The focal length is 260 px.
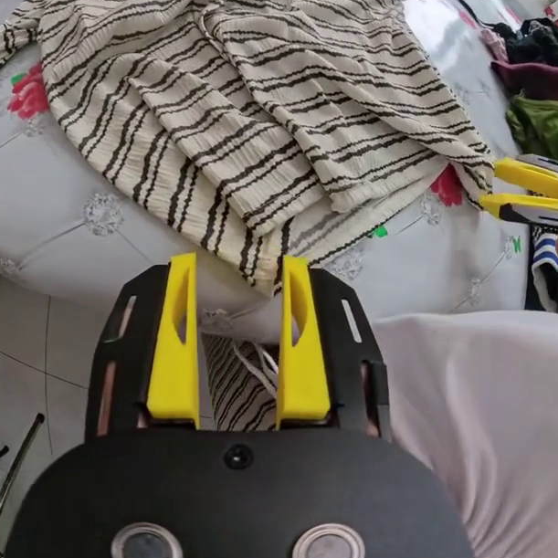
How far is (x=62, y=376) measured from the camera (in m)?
0.790

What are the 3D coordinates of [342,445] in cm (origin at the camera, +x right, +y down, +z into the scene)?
(1.6, 3.9, 5.3)

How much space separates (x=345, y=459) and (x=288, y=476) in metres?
0.014

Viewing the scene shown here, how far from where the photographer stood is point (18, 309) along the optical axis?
2.355ft

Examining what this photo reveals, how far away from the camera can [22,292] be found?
0.719m

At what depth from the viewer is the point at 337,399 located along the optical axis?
2.71 inches

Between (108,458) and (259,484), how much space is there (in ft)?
0.112

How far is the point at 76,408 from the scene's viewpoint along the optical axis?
0.811 meters

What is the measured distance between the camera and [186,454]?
47 mm

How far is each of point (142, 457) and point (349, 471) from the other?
4.6 cm

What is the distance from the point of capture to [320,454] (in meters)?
0.051

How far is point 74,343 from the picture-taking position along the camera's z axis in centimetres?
80.0

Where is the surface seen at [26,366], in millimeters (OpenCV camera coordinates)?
(-1080, 425, 736)

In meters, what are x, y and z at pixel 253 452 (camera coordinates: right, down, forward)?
(-0.004, 0.039, 0.050)

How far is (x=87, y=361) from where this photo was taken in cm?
81.6
